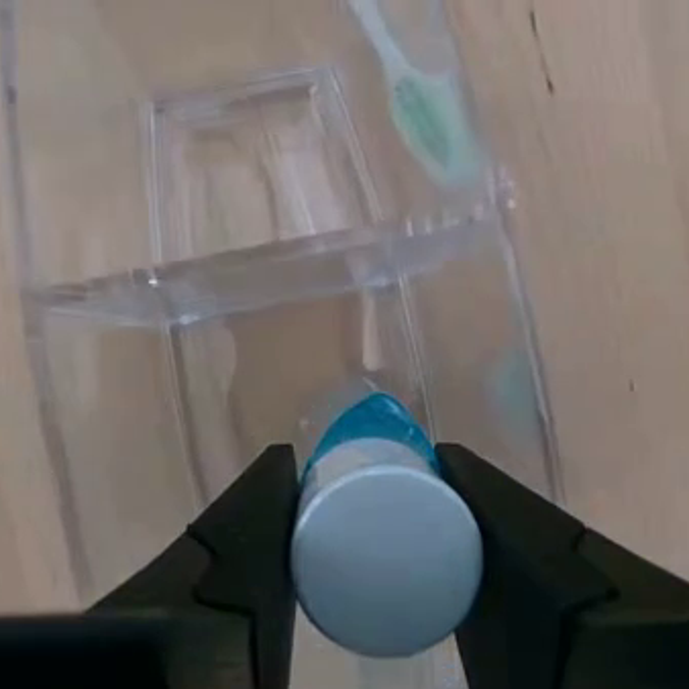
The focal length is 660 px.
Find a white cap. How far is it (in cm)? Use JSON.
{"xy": [386, 551], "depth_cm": 7.7}
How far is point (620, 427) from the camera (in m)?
0.172
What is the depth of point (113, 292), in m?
0.168
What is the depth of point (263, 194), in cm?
16.7
